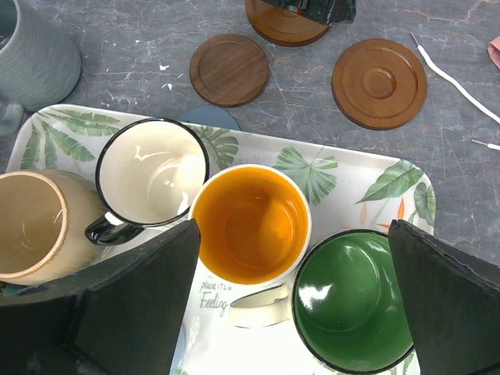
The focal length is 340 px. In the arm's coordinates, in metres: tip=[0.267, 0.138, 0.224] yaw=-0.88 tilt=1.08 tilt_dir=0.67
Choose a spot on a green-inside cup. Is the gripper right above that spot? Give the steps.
Green-inside cup: pixel (350, 318)
Where the gripper would land: (288, 241)
Offset right in the image ≈ 0.063 m
Offset up in the image ≈ -0.075 m
Image right, in the arm's axes = (cos(yaw), sin(yaw)) = (cos(-0.88), sin(-0.88)) = (0.637, -0.771)
Image up, in the arm's axes = (-sin(yaw), cos(yaw)) = (0.771, 0.637)
Move = offset right · image right + offset up · image up = 0.063 · (0.637, -0.771) + (-0.075) · (0.771, 0.637) = (-0.018, -0.096) m
New position = tip + move = (0.267, 0.138) + (-0.018, -0.096) = (0.249, 0.042) m
Distance to move = √((-0.018)² + (-0.096)²) = 0.098 m
Lined up (within 0.02 m)? 0.098 ≥ 0.02, so no
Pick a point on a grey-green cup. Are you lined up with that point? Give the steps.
Grey-green cup: pixel (23, 55)
Where the gripper would land: (288, 241)
Offset right in the image ≈ -0.248 m
Offset up in the image ≈ 0.168 m
Image right, in the arm's axes = (cos(yaw), sin(yaw)) = (cos(-0.88), sin(-0.88)) = (0.637, -0.771)
Image up, in the arm's axes = (-sin(yaw), cos(yaw)) = (0.771, 0.637)
Move = offset right · image right + offset up · image up = -0.248 · (0.637, -0.771) + 0.168 · (0.771, 0.637) = (-0.028, 0.298) m
New position = tip + move = (0.267, 0.138) + (-0.028, 0.298) = (0.239, 0.436) m
Distance to move = √((-0.028)² + 0.298²) = 0.299 m
Lined up (within 0.02 m)? 0.299 ≥ 0.02, so no
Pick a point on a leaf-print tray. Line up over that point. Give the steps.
Leaf-print tray: pixel (366, 189)
Where the gripper would land: (288, 241)
Offset right in the image ≈ 0.085 m
Offset up in the image ≈ 0.057 m
Image right, in the arm's axes = (cos(yaw), sin(yaw)) = (cos(-0.88), sin(-0.88)) = (0.637, -0.771)
Image up, in the arm's axes = (-sin(yaw), cos(yaw)) = (0.771, 0.637)
Move = offset right · image right + offset up · image up = 0.085 · (0.637, -0.771) + 0.057 · (0.771, 0.637) = (0.098, -0.029) m
New position = tip + move = (0.267, 0.138) + (0.098, -0.029) = (0.365, 0.109) m
Distance to move = √(0.098² + (-0.029)²) = 0.102 m
Already lined up (within 0.02 m)? 0.102 ≥ 0.02, so no
